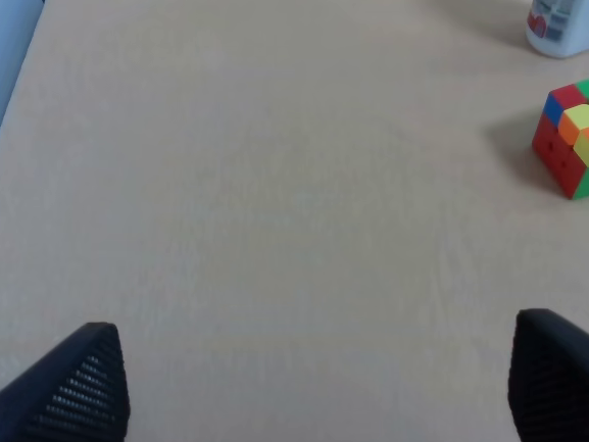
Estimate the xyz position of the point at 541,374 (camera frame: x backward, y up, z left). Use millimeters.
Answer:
(-106, -26, -42)

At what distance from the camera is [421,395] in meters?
0.36

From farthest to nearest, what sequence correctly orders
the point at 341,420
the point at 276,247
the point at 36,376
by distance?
1. the point at 276,247
2. the point at 341,420
3. the point at 36,376

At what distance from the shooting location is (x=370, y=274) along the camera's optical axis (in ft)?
1.33

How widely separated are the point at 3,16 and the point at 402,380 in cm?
48.3

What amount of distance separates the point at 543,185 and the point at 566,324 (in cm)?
35.3

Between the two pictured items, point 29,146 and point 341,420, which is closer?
point 341,420

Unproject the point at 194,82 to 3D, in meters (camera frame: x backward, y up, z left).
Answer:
(-0.516, 0.115, 0.083)

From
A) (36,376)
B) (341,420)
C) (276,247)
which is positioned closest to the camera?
(36,376)

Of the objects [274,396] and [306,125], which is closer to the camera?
[274,396]

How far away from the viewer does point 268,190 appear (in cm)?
45.1

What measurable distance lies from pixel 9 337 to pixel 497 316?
1.007ft

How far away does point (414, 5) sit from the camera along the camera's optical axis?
0.55 metres

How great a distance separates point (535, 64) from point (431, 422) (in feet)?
0.99

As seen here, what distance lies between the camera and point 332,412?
1.180ft

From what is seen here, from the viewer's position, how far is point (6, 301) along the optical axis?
416mm

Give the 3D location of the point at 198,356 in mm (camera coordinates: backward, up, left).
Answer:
(-385, -84, 59)

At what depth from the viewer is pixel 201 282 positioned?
0.41 meters

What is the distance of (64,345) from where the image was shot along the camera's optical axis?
105mm

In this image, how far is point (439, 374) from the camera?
14.48 inches

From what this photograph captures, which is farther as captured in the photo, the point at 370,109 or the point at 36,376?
the point at 370,109

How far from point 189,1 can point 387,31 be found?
0.18 metres

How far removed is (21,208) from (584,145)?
388mm
